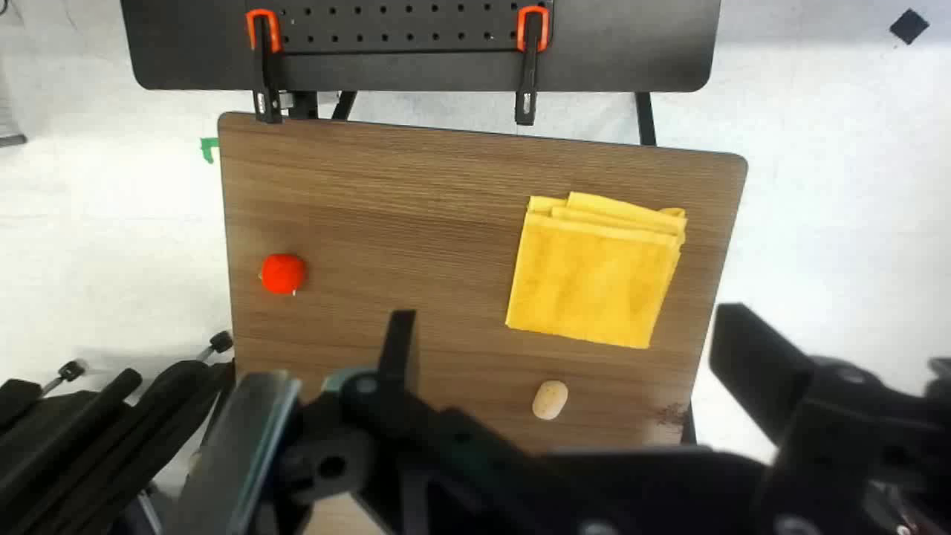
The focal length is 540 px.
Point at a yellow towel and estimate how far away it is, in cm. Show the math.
Location: (594, 278)
Edge pixels: (516, 255), (671, 281)
Span in pixels = sqrt((671 - 516)^2 + (281 - 255)^2) = 157 px
Actual span: about 19.1 cm
Distance from the camera = focal length * actual span / span in pixels = 540 * 19.1 / 157 = 65.7 cm
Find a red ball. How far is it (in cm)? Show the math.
Location: (283, 275)
Edge pixels: (260, 274), (307, 274)
Span in pixels = 307 - 260 = 47 px
Actual span: about 5.8 cm
Distance from the camera = focal length * actual span / span in pixels = 540 * 5.8 / 47 = 66.6 cm
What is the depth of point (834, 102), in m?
1.233
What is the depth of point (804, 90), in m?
1.231
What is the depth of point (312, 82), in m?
0.627
